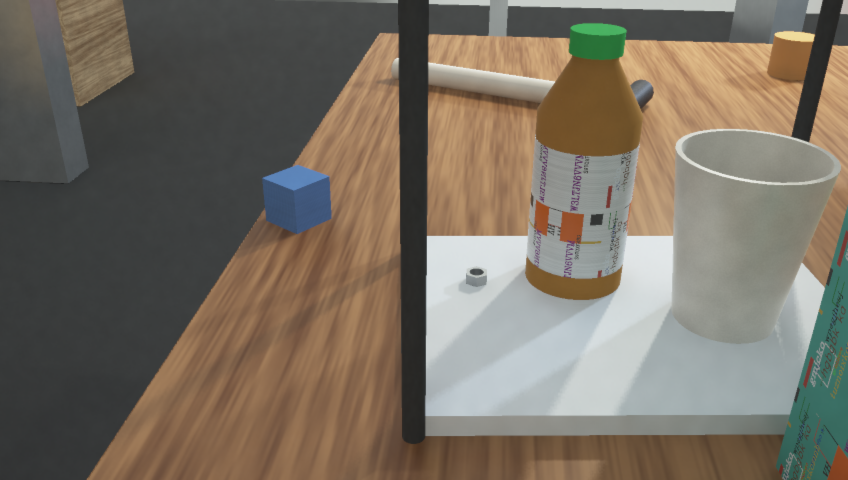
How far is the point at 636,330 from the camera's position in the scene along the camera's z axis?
448mm

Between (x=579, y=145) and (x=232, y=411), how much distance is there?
232 millimetres

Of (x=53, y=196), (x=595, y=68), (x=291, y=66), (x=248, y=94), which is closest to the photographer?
(x=595, y=68)

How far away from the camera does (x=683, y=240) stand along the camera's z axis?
1.405 feet

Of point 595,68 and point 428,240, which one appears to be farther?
point 428,240

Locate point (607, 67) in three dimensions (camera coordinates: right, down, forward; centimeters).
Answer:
(9.9, -9.4, 42.9)

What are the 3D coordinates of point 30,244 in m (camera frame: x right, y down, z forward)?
(-1.015, 0.012, 2.039)

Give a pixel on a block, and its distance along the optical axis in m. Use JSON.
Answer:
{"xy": [297, 198], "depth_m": 0.569}

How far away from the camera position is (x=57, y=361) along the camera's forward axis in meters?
1.59

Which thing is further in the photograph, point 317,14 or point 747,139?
point 317,14

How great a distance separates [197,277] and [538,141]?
156.8cm

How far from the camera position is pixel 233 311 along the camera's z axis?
0.49m

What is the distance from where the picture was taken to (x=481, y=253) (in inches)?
20.81

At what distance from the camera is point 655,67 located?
100.1 cm

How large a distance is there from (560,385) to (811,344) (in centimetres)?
12.0

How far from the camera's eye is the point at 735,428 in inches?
15.23

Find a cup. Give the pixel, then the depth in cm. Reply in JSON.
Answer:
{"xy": [743, 227], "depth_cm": 39.6}

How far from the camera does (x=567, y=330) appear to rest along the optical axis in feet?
1.47

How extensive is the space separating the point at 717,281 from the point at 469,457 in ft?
0.54
